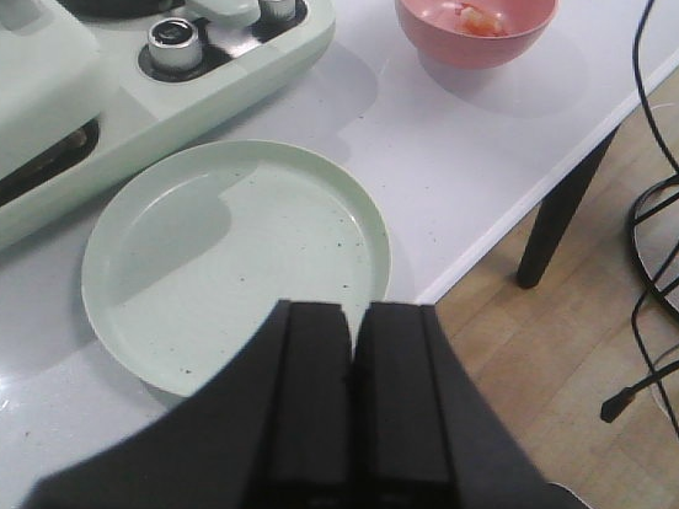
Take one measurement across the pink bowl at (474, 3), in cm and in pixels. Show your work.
True span ≈ 13.3 cm
Edges: (395, 4), (556, 4)
Span in pixels = 556 − 395 = 161 px
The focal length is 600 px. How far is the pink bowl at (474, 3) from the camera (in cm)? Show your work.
Distance from the camera = focal length × true span / span in pixels = 600 × 13.3 / 161 = 49.6 cm
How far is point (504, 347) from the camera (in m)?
1.229
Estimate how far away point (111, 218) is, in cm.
38.1
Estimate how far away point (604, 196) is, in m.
1.487
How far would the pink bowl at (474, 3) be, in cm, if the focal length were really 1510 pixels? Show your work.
Distance from the camera = focal length × true span / span in pixels = 1510 × 13.3 / 161 = 124.7 cm
